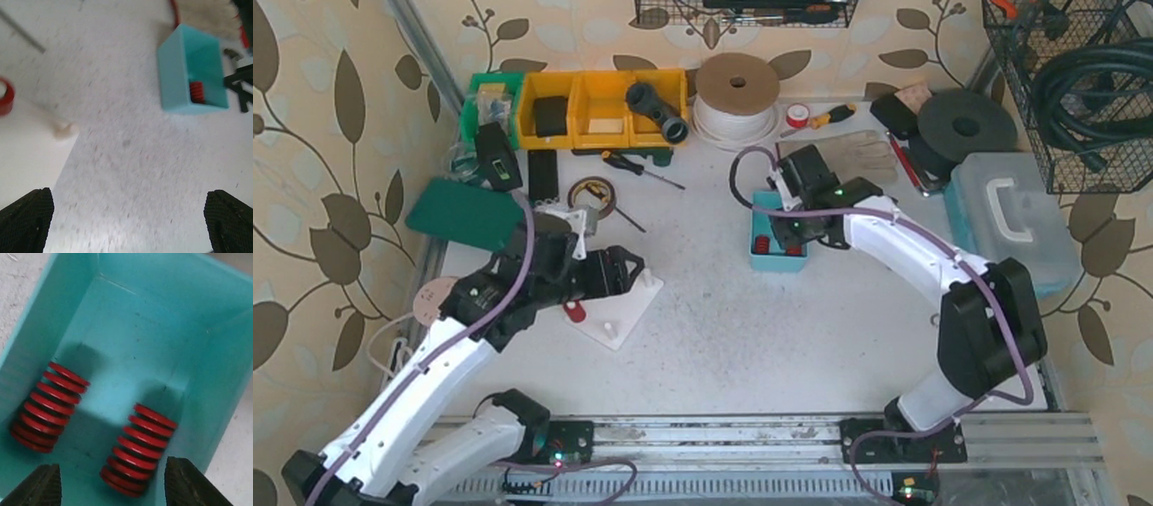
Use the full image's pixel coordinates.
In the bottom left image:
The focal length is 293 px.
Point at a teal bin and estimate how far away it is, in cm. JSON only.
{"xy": [92, 278], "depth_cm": 19.9}
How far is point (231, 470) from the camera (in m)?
0.20
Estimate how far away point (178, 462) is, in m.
0.09
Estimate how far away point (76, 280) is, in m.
0.17
